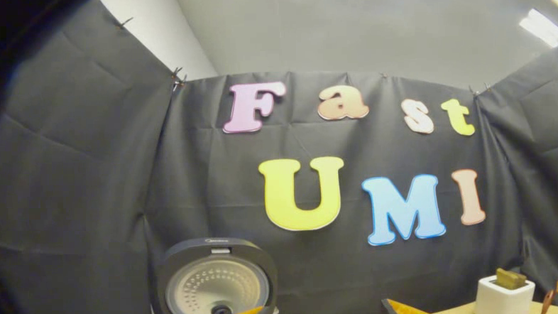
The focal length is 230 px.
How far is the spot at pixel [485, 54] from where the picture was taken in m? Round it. 1.7 metres
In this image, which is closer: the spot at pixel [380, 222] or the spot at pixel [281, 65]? the spot at pixel [380, 222]
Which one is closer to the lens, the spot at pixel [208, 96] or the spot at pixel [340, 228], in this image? the spot at pixel [340, 228]
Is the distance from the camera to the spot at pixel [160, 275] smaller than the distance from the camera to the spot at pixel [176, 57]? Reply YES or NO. YES
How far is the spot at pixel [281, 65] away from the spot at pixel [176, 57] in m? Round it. 1.3 metres
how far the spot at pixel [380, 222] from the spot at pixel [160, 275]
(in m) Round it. 0.8 metres
